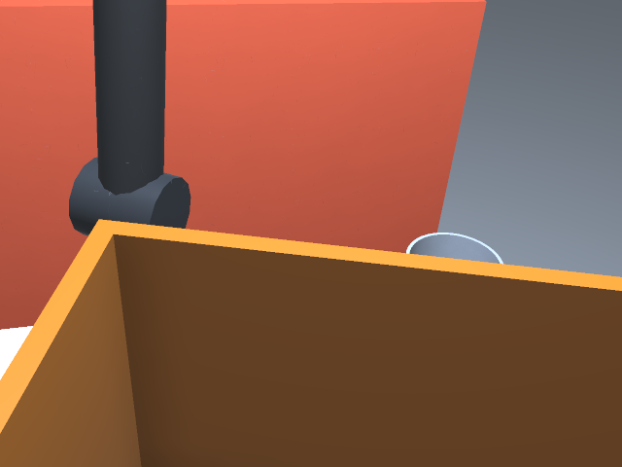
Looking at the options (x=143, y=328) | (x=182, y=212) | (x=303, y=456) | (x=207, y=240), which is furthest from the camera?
(x=182, y=212)

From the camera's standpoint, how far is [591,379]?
1.344 ft

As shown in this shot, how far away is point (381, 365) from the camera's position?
41.9 cm

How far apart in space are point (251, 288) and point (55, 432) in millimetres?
126

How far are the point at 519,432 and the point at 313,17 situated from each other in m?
0.517

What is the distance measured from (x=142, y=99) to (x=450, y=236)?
1.019ft

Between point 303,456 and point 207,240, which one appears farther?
point 303,456

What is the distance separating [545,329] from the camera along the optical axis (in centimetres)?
39.0

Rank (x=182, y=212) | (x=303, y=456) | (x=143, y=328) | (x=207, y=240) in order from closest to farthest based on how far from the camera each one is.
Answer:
(x=207, y=240)
(x=143, y=328)
(x=303, y=456)
(x=182, y=212)

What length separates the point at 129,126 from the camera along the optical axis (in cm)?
46.9

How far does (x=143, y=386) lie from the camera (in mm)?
450

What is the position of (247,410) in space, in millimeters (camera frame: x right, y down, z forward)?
(-42, 116, 454)

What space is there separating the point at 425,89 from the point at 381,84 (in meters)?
0.061

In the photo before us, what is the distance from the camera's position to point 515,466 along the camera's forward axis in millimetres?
462

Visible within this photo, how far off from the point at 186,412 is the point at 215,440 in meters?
0.032

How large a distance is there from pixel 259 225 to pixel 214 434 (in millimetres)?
480

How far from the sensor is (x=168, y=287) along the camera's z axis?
39.9 cm

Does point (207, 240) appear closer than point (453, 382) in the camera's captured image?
Yes

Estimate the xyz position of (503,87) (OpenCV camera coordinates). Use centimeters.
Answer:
(87.4, -66.2, 313.0)

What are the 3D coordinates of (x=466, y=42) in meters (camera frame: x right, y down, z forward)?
(0.189, -0.233, 0.844)

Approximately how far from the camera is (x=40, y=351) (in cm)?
30.6

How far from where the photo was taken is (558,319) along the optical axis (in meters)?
0.386
